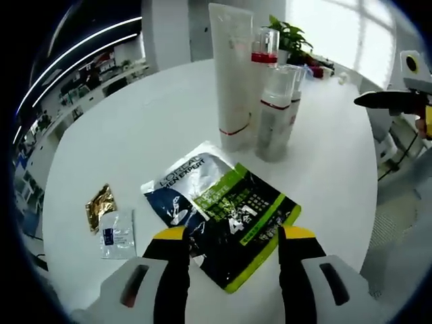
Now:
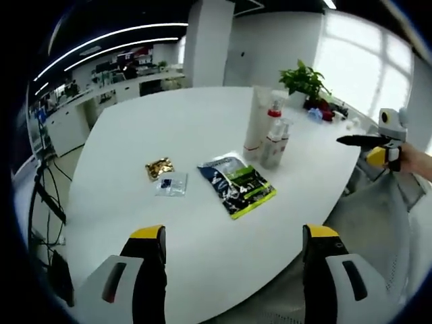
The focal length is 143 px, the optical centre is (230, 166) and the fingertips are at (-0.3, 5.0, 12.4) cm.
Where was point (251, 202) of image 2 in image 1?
[257, 248]
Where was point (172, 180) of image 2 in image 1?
[114, 230]
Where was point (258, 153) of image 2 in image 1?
[248, 135]
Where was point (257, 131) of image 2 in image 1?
[239, 96]
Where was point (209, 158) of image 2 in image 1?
[164, 171]
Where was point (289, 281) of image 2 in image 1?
out of view
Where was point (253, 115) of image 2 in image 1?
[224, 66]
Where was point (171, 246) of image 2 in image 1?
out of view
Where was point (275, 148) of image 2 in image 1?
[283, 122]
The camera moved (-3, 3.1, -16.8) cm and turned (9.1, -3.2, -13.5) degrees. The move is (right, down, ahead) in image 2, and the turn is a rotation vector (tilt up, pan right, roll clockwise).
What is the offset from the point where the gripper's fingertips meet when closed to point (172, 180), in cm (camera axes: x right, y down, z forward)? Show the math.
Match in image 1: (114, 230)
Lens distortion: too large to triangulate
Depth by eye ≈ 28.8 cm
Right of the camera ≈ -12.4 cm
Down from the camera ≈ 3.1 cm
Offset = (right, down, depth) - fingertips = (-12.4, 3.1, 28.8) - (-0.3, 5.0, 12.4) = (-12.1, -1.9, 16.4) cm
Between the fingers? no
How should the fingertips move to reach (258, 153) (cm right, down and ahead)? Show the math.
Match in image 1: (248, 135)
Lens distortion: small
Corrected for the turn = (248, 135) rotated by (-9.1, 3.2, 13.5) degrees = (260, 164)
Disparity in y = 164 - 153 = 11 px
Pixels from centre = 164 - 166 = -2 px
Depth = (focal length × move down - pixels from centre × move ahead) / disparity = (143 × 3.1 - (-2) × (-16.8)) / 11 = (443.3 - 33.6) / 11 = 409.7 / 11 = 37.2 cm
Right of the camera = (x - centre x) × depth / focal length = (258 - 230) × 37.2 / 143 = 7.3 cm
Down from the camera = (y - centre y) × depth / focal length = (153 - 166) × 37.2 / 143 = -3.4 cm
Offset = (right, down, depth) - fingertips = (7.3, -3.4, 37.2) - (-0.3, 5.0, 12.4) = (7.6, -8.4, 24.8) cm
Between the fingers? no
